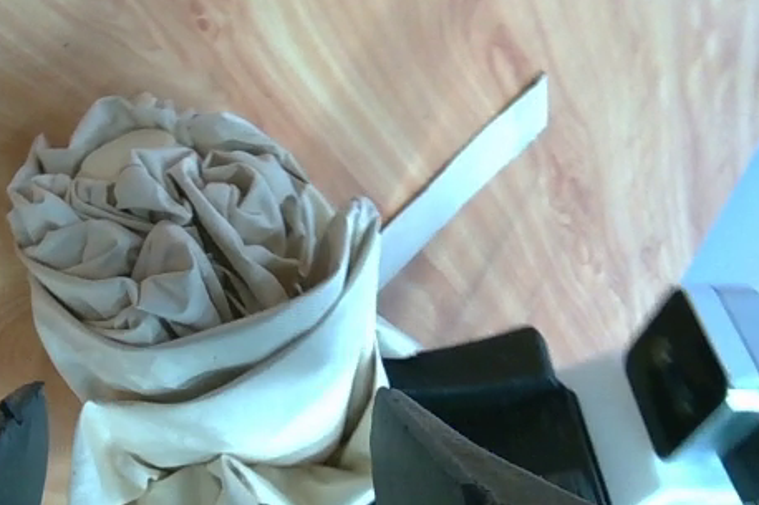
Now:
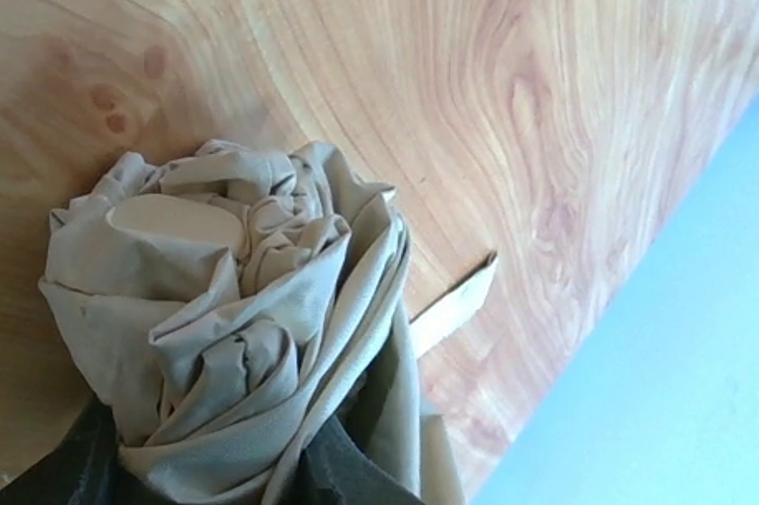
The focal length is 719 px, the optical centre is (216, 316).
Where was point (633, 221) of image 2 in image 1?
[661, 219]
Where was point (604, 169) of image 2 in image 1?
[608, 153]
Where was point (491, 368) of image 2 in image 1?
hidden
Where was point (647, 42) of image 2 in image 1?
[619, 34]
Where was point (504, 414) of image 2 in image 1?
hidden
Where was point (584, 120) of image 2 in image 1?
[571, 96]
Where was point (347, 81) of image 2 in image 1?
[351, 23]
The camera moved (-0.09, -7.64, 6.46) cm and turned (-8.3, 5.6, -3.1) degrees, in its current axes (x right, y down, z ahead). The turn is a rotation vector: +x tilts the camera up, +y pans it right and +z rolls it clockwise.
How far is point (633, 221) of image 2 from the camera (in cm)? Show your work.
Same point in image 1: (661, 219)
Lens distortion: small
With the camera's turn undone = (661, 219) rotated by (8.3, -5.6, 3.1) degrees = (587, 140)
Disparity in y = 140 − 221 = -81 px
Pixels from centre = 140 − 316 = -176 px
Depth = (focal length × move down − pixels from centre × move ahead) / disparity = (719 × (-7.64) − (-176) × 6.46) / (-81) = (-5493.16 − (-1136.96)) / (-81) = -4356.2 / (-81) = 53.8 cm
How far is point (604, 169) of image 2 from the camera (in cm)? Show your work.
Same point in image 1: (608, 153)
Lens distortion: small
With the camera's turn undone = (608, 153) rotated by (8.3, -5.6, 3.1) degrees = (546, 70)
Disparity in y = 70 − 169 = -99 px
Pixels from centre = 70 − 316 = -246 px
Depth = (focal length × move down − pixels from centre × move ahead) / disparity = (719 × (-7.64) − (-246) × 6.46) / (-99) = (-5493.16 − (-1589.16)) / (-99) = -3904 / (-99) = 39.4 cm
